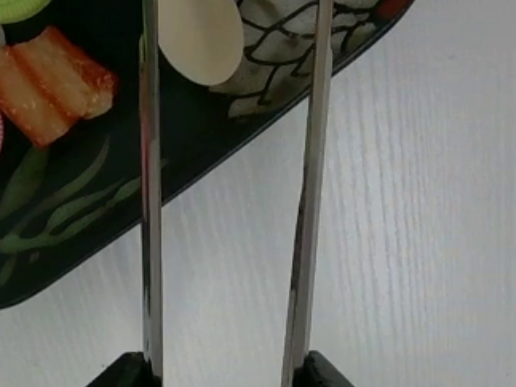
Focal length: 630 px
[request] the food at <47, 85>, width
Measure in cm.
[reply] 3.3 centimetres.
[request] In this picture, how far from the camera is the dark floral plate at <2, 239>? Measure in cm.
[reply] 21.3 centimetres.
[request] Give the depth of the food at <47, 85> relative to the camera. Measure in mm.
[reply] 203 millimetres.
